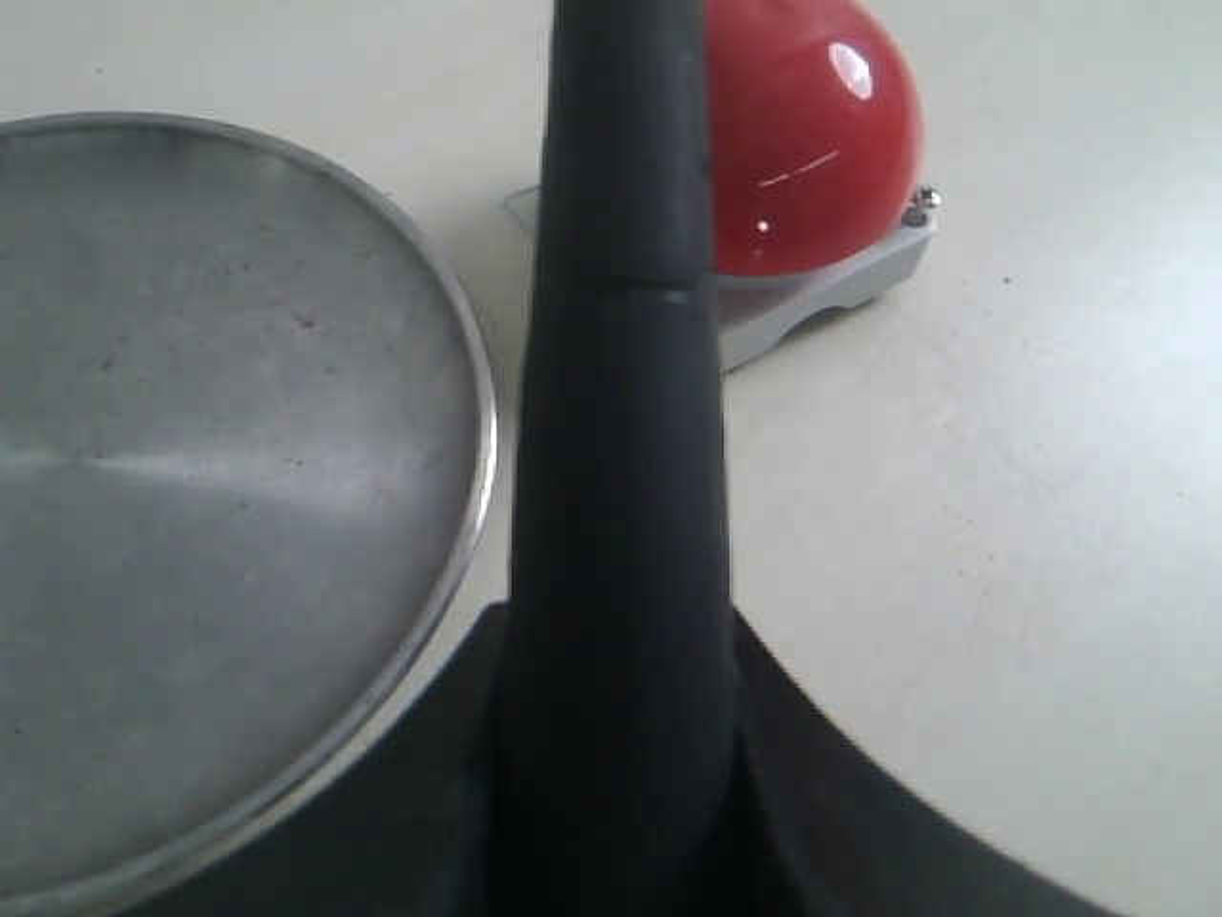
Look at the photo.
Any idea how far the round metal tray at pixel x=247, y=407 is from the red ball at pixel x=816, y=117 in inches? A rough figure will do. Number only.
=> 6
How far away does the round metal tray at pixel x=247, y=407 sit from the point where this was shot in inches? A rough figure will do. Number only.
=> 10
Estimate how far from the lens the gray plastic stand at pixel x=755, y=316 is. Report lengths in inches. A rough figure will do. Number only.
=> 10
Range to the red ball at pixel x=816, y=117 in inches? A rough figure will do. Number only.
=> 9
